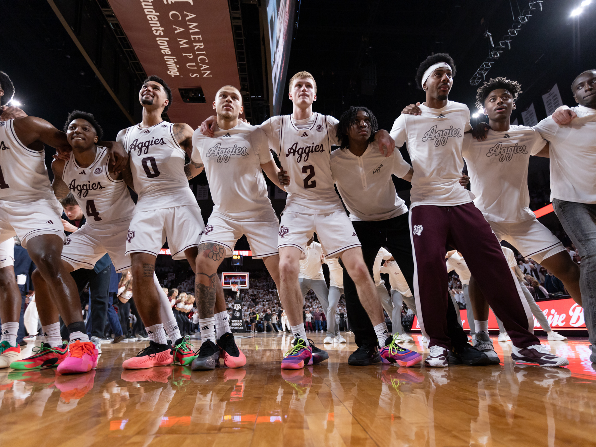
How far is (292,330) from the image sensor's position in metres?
2.81

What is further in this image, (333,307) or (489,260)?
(333,307)

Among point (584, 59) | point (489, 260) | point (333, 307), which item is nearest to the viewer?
point (489, 260)

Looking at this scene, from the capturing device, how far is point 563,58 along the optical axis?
11568 mm

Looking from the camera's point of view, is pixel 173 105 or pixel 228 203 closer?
pixel 228 203

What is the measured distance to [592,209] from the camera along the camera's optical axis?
2711mm

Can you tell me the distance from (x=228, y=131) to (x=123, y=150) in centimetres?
91

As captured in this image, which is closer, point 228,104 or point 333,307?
point 228,104

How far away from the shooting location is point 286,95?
16087 mm

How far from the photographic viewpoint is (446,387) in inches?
64.1

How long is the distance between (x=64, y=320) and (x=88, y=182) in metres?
1.10

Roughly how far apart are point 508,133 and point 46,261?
3644mm

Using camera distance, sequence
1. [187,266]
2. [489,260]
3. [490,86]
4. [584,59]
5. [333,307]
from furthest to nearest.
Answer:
[187,266]
[584,59]
[333,307]
[490,86]
[489,260]

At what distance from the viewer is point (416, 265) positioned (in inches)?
104

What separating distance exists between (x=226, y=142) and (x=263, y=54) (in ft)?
12.2

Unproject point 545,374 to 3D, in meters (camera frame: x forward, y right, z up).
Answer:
(1.95, 1.32, -0.80)

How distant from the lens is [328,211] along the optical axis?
2913 millimetres

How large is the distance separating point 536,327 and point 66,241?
7.96 metres

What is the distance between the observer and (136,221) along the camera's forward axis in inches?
115

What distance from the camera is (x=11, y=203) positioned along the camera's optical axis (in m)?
3.00

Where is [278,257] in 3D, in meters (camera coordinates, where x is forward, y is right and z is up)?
(3.03, -0.16, -0.28)

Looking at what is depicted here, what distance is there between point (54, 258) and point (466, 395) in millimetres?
2810

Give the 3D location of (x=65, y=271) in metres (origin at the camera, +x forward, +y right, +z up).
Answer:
(2.78, -1.73, -0.36)
